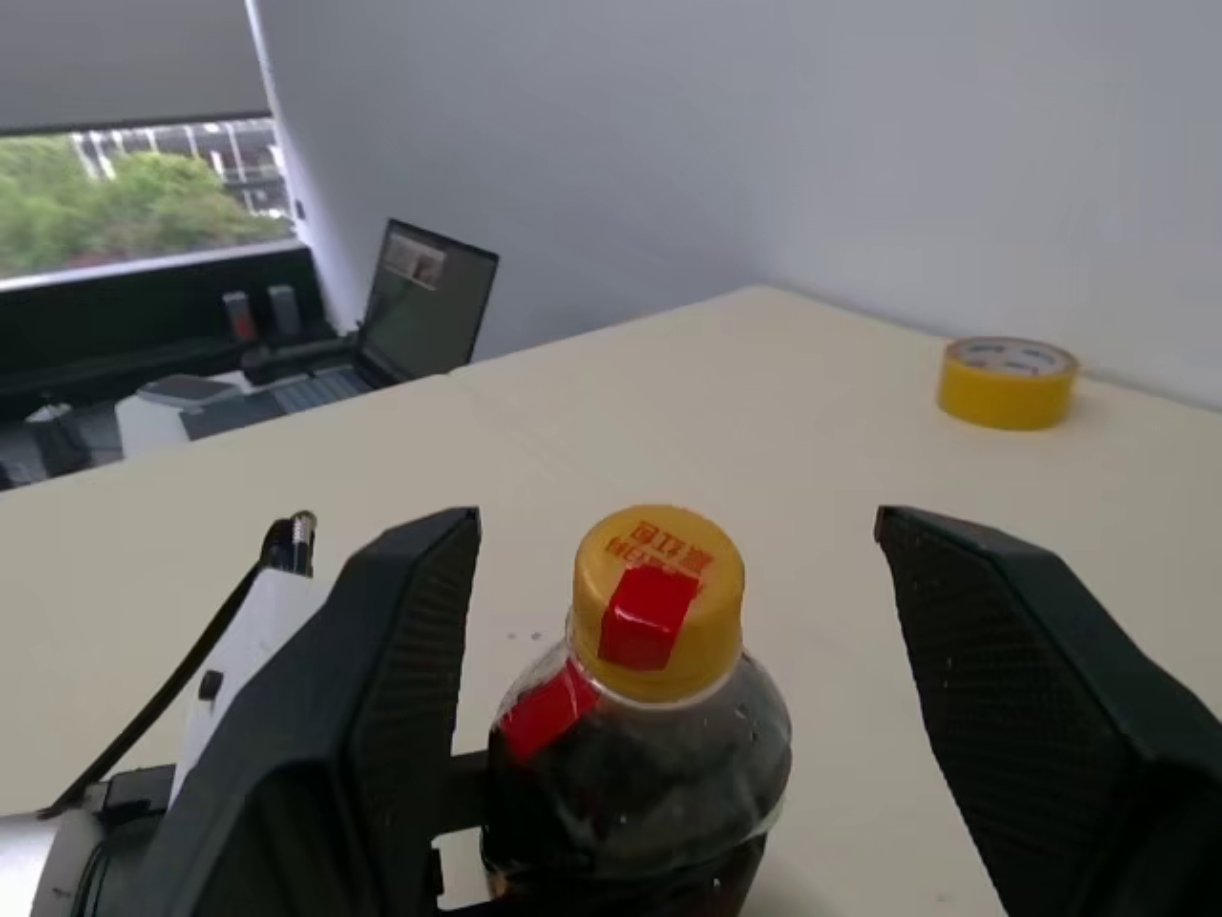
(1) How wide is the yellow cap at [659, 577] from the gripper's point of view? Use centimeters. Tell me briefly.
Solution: 2.5 cm
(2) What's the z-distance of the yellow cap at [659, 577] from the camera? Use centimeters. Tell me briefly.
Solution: Somewhere near 11.1 cm.
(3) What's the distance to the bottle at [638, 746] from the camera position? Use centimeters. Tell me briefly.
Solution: 12.3 cm.
